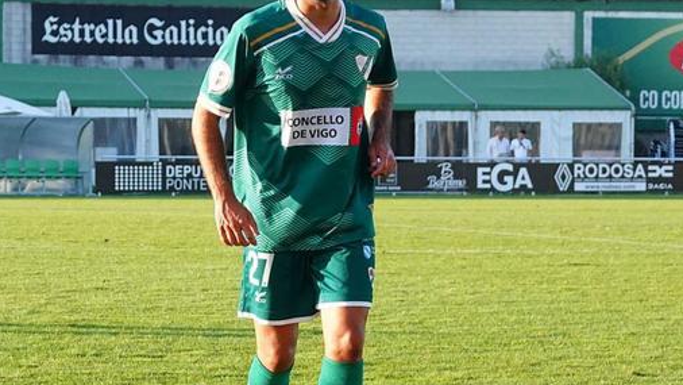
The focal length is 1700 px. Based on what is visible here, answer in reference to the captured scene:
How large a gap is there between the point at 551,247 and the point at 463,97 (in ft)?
95.0

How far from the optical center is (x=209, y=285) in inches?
526

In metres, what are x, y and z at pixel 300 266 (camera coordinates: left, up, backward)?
(0.13, -0.23, -5.23)

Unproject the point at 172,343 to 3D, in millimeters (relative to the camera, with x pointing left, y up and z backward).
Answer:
(944, -842, -9418)

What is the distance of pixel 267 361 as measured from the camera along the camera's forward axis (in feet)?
17.1

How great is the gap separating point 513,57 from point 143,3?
11.6 metres

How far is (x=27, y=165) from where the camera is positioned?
120 feet

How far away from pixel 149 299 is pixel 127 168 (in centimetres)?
2408

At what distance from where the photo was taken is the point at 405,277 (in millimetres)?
14199

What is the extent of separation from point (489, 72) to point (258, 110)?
45827 millimetres

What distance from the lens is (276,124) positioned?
5184mm

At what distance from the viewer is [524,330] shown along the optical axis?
10.2 metres

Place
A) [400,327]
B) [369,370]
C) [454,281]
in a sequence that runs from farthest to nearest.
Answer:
1. [454,281]
2. [400,327]
3. [369,370]

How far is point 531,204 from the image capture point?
101ft

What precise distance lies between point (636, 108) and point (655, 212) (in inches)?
1022

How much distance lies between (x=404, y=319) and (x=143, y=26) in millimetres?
41551

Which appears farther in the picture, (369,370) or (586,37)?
(586,37)

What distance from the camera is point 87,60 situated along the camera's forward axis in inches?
2007

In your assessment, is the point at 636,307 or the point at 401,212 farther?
the point at 401,212

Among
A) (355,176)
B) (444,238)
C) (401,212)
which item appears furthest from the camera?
(401,212)

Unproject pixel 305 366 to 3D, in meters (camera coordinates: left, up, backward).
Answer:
(0.18, -0.87, -8.42)

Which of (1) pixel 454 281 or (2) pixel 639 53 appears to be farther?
(2) pixel 639 53

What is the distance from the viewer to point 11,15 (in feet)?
166
